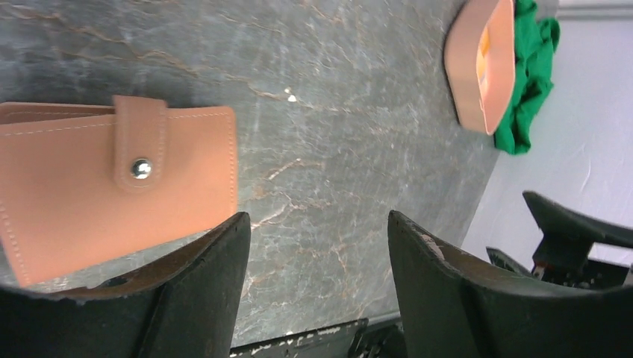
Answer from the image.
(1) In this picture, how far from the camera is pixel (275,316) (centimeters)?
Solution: Pixel (275,316) sits about 30.2 cm away.
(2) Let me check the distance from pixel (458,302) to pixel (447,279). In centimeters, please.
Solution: ~0.7 cm
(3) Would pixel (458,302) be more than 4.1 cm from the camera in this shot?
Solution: yep
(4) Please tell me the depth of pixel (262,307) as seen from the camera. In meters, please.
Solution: I'd estimate 0.285 m.
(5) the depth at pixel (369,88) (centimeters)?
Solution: It's roughly 29.9 cm from the lens.
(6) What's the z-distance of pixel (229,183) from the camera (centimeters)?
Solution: Depth: 19.0 cm.
